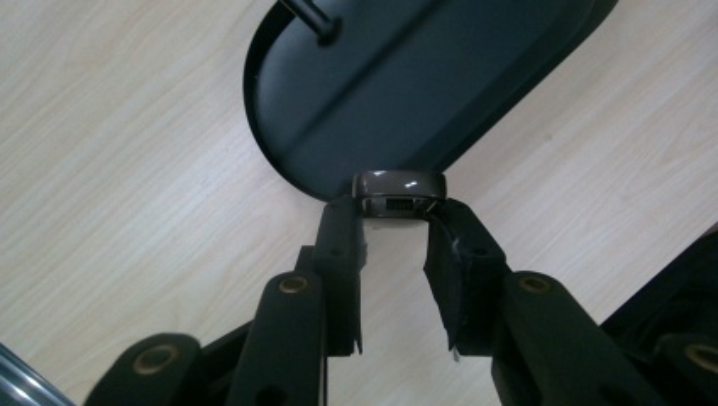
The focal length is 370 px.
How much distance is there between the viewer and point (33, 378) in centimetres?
27.3

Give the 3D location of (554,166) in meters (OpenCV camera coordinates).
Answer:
(0.152, -0.029, 0.285)

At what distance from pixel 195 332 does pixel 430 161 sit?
22.1 centimetres

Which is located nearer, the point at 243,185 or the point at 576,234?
the point at 243,185

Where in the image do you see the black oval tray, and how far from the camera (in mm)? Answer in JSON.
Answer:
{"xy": [407, 87], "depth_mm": 268}

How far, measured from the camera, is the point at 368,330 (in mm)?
289

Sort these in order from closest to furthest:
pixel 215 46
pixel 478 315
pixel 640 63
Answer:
1. pixel 478 315
2. pixel 215 46
3. pixel 640 63

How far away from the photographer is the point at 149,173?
262 mm

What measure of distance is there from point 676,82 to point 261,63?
31.7 cm

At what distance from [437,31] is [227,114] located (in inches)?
6.38

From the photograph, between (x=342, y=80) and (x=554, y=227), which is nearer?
(x=342, y=80)

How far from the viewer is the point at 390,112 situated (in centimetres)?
26.9

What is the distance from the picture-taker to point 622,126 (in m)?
0.28

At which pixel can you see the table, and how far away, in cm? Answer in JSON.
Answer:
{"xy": [127, 170], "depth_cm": 26.0}

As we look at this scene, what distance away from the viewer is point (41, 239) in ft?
0.86

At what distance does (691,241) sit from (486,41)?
0.24 m

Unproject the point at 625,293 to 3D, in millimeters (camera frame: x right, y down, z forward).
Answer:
(221, 75, 302)

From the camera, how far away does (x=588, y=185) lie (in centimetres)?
28.9

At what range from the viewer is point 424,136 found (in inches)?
10.77
